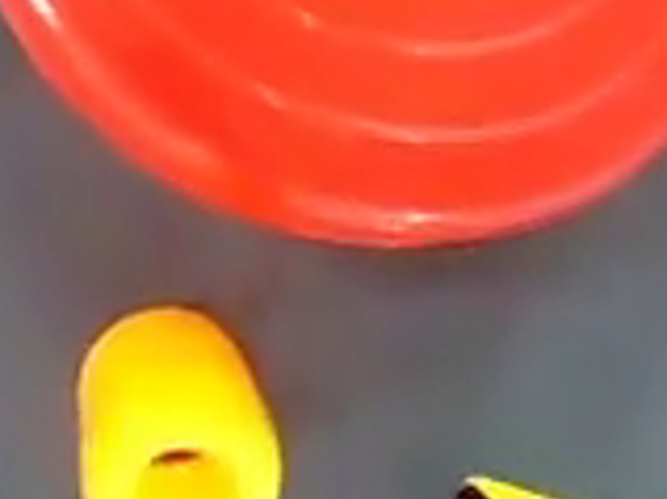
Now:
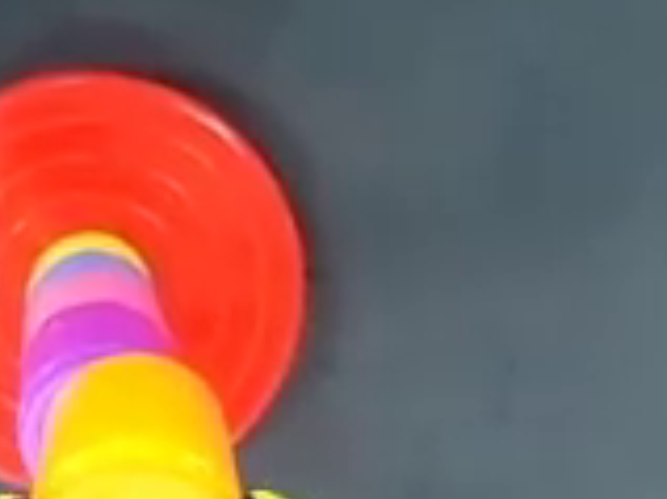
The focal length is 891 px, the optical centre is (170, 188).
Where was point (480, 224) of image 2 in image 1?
out of view
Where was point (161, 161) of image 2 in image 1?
out of view
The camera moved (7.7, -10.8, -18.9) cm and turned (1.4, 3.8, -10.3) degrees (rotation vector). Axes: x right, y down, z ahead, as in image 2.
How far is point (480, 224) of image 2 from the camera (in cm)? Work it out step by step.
In image 1: out of view, so can't triangulate
Depth by eye ~ 38.0 cm
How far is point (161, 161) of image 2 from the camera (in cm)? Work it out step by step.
In image 1: out of view, so can't triangulate
Depth by eye ~ 33.8 cm
